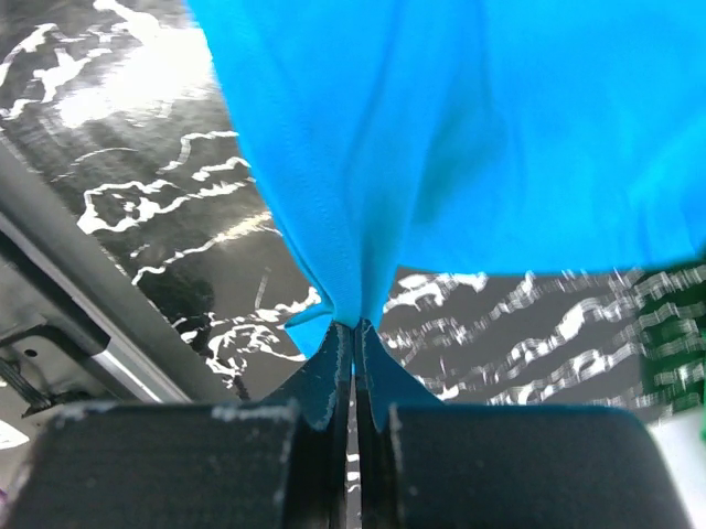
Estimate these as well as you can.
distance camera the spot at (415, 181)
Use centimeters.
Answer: The spot at (415, 181) sits about 21.2cm away.
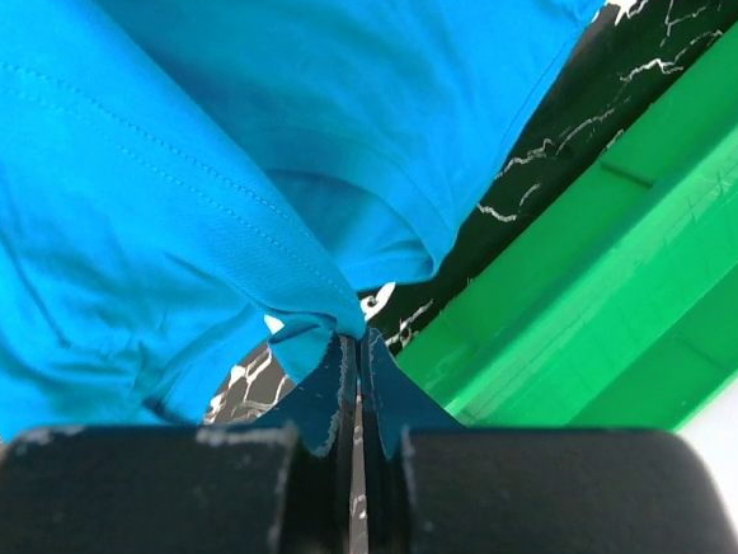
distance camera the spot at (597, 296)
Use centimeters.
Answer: The spot at (597, 296) sits about 36.3cm away.
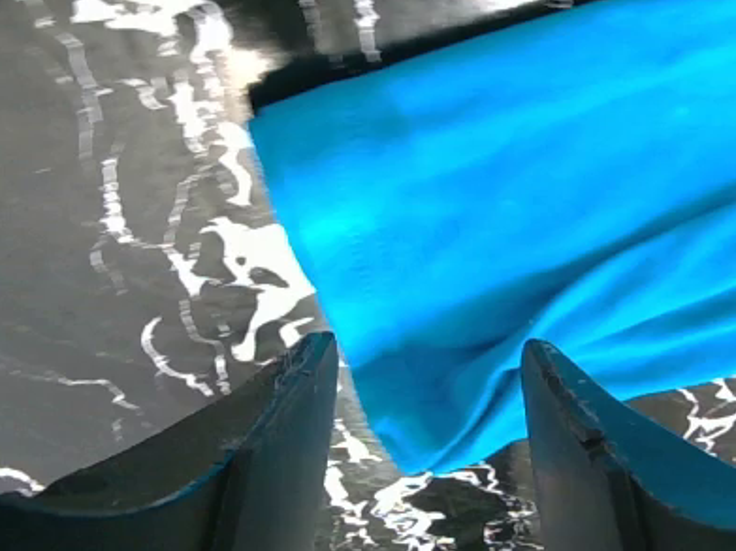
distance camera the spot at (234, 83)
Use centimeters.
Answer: The spot at (234, 83) sits about 17.8cm away.
